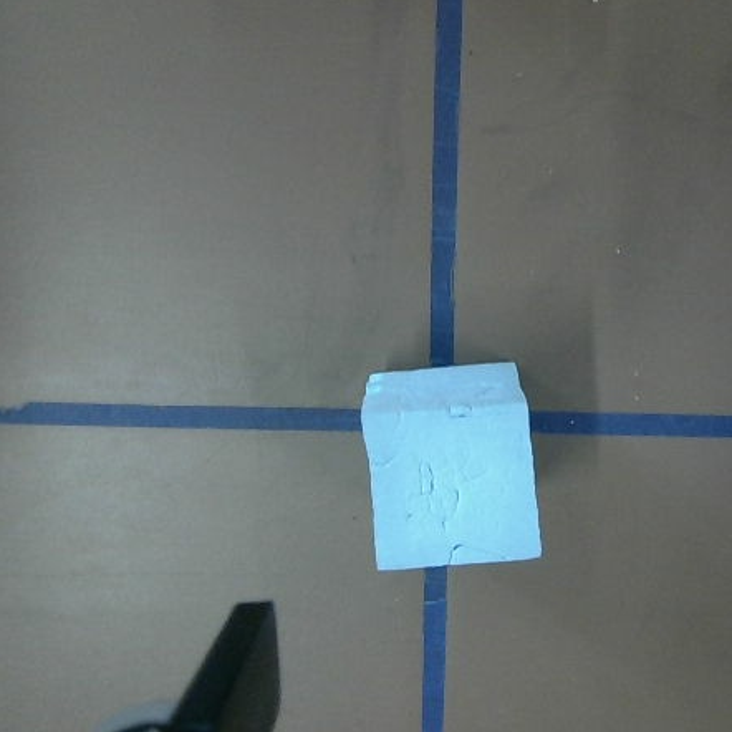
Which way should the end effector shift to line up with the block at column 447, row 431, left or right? Left, I think.
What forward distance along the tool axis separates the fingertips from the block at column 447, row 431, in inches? 4.2 inches ahead.
